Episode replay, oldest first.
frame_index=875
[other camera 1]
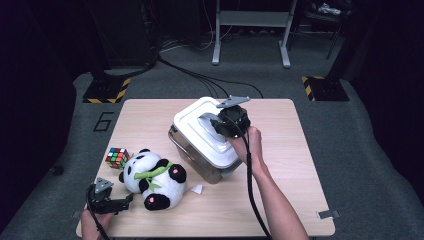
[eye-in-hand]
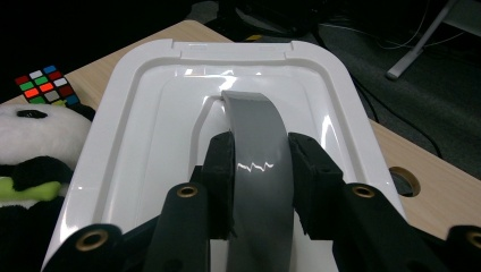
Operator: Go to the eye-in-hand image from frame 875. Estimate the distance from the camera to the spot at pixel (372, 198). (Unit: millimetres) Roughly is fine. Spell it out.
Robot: Sixty-nine millimetres
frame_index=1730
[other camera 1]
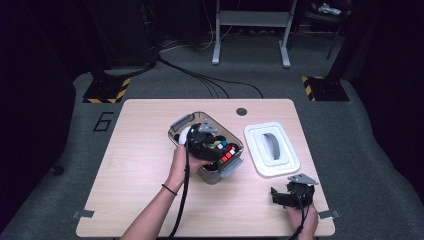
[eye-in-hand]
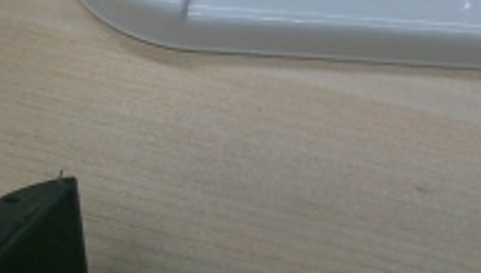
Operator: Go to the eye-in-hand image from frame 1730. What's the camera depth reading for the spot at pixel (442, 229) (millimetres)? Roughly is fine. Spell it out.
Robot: One hundred one millimetres
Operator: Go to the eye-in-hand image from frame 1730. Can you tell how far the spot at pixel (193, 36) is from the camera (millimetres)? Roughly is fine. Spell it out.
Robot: One hundred twenty-one millimetres
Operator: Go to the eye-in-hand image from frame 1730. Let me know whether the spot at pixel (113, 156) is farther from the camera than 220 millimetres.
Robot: Nope
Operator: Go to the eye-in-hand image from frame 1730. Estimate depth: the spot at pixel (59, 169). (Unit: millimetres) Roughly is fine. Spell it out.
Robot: One hundred fourteen millimetres
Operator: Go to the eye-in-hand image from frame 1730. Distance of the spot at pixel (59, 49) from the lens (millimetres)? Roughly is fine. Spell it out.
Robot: One hundred thirty millimetres
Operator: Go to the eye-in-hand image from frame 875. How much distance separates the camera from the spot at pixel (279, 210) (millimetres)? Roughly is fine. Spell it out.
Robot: Eighty-eight millimetres
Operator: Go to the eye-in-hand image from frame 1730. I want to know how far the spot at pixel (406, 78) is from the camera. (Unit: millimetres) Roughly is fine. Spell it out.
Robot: One hundred eighteen millimetres
